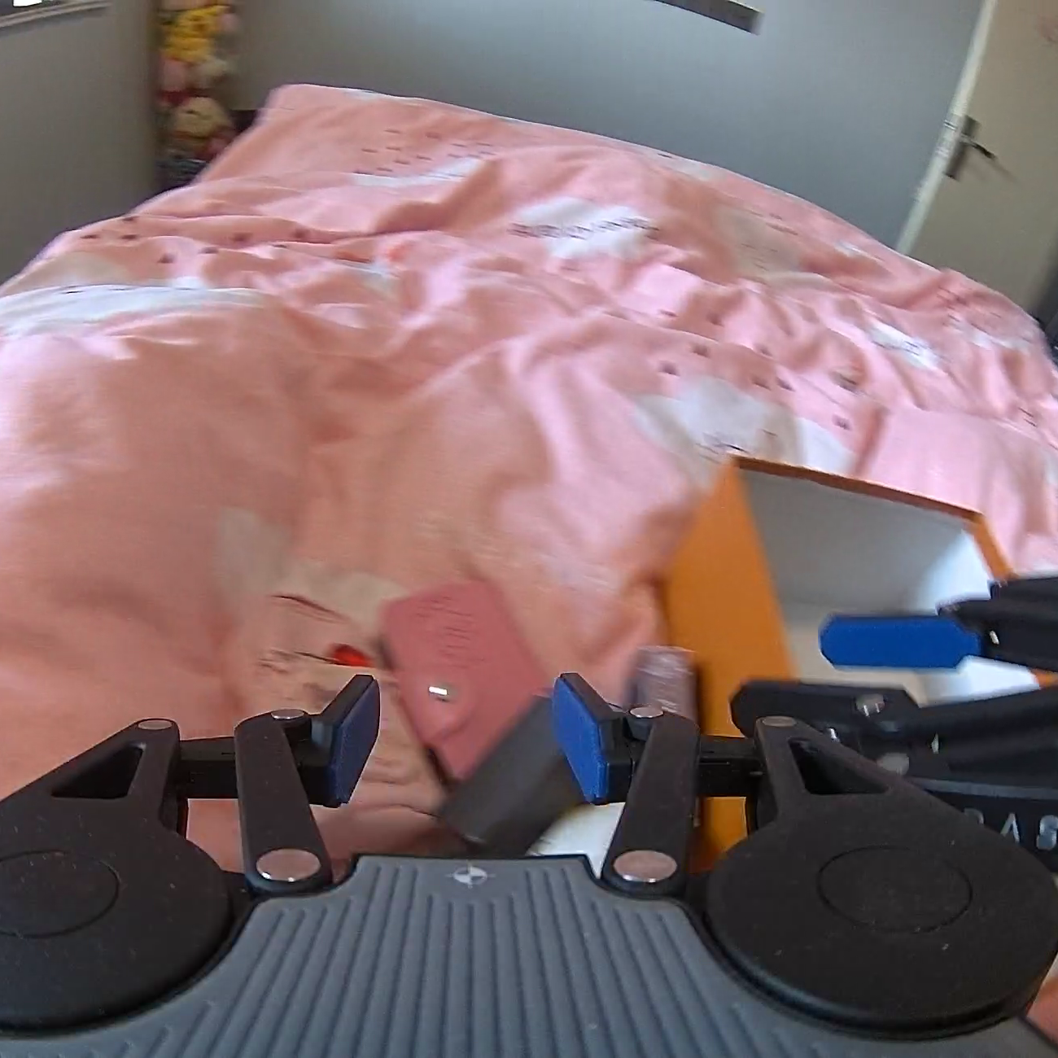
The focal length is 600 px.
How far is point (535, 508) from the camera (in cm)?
35.1
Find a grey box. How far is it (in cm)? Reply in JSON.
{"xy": [508, 789], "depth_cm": 21.3}
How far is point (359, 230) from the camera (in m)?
0.536
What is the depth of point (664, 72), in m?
1.111
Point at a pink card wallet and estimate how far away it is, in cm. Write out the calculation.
Pixel: (457, 660)
Endpoints: (403, 704), (521, 635)
Size in pixels = sqrt((521 - 403)^2 + (704 - 635)^2) = 137 px
Real size ≈ 6.9 cm
Distance = focal length * real size / size in pixels = 600 * 6.9 / 137 = 30.2 cm
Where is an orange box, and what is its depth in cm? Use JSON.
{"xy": [735, 611], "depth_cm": 25.6}
